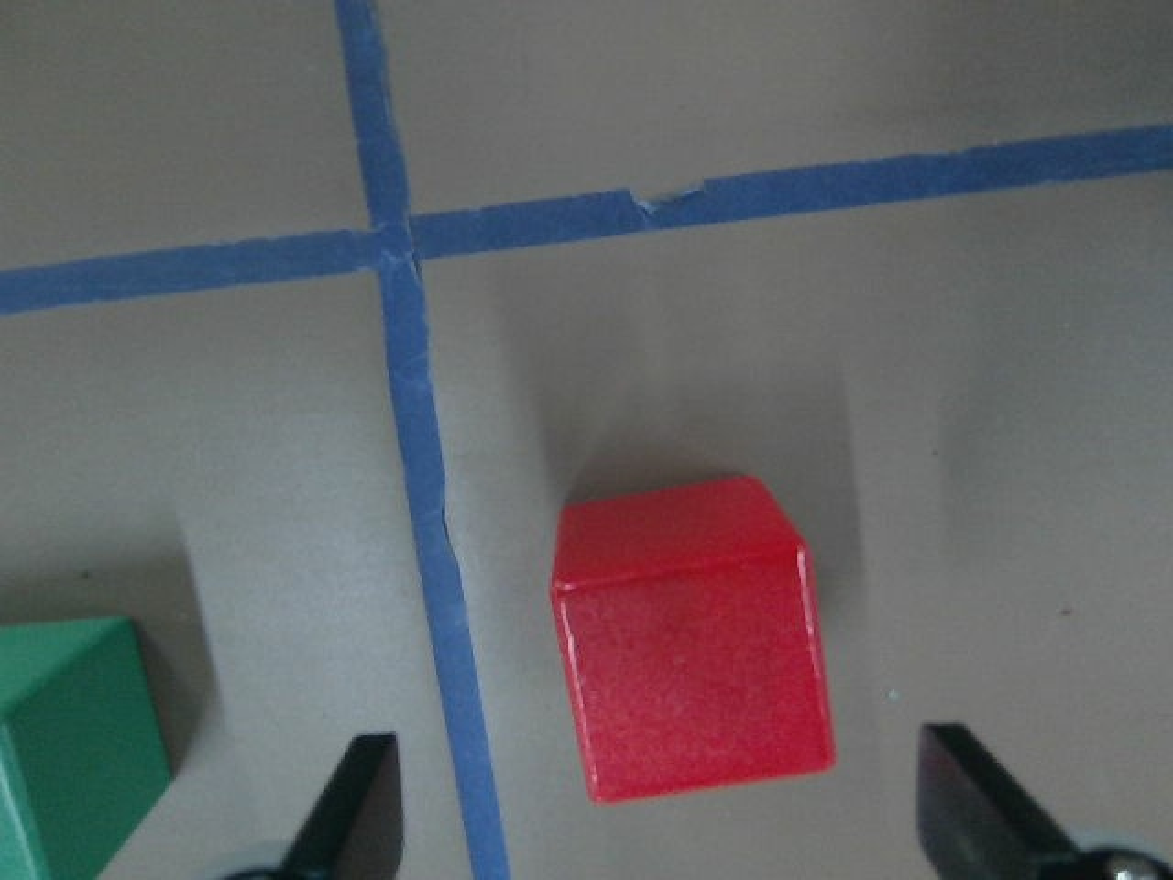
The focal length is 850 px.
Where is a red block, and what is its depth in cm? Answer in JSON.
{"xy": [682, 594], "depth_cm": 16.0}
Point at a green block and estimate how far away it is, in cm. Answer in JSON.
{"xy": [83, 759], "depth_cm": 18.9}
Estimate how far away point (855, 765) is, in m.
0.221
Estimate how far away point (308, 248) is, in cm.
19.3
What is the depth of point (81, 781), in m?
0.187
